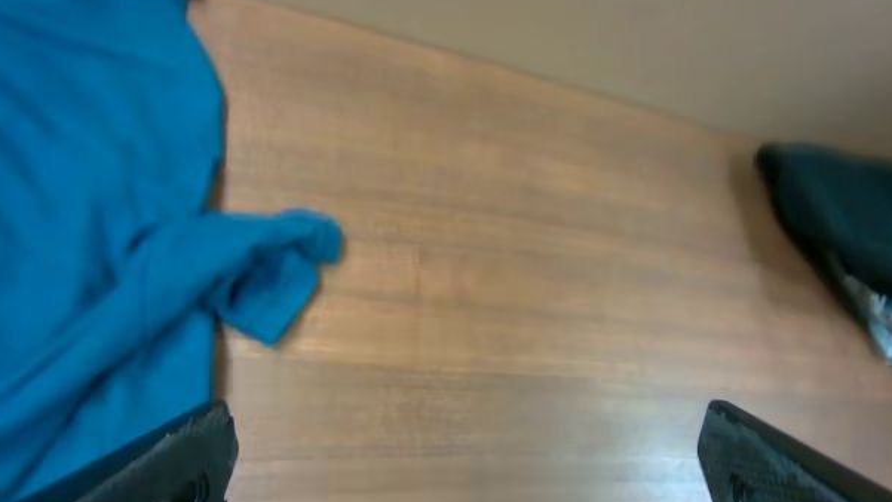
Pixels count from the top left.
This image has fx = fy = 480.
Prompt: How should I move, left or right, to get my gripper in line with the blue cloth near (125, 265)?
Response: Pretty sure it's left.

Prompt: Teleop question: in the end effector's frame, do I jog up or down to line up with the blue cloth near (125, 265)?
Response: Shift down.

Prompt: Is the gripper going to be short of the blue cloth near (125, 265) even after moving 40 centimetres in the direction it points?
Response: nope

